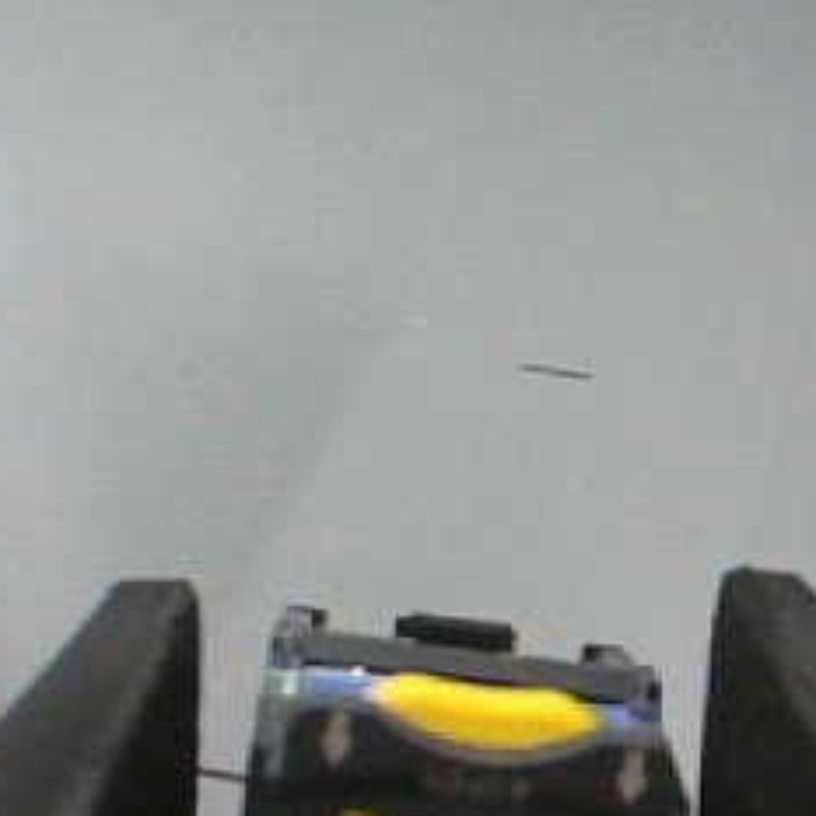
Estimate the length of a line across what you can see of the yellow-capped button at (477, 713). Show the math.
Physical size ≈ 1.4 cm
Edge pixels: (372, 702), (595, 726)
Apparent size = √((595 − 372)² + (726 − 702)²) = 224 px
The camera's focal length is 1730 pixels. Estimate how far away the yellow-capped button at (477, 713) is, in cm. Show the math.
Distance from the camera = focal length × physical size / apparent size = 1730 × 1.4 / 224 = 10.8 cm
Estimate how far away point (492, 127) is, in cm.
277.2
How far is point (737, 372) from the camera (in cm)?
211.8
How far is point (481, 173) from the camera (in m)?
2.612
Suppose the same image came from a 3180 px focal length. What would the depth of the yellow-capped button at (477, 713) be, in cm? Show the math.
Distance from the camera = focal length × physical size / apparent size = 3180 × 1.4 / 224 = 19.9 cm
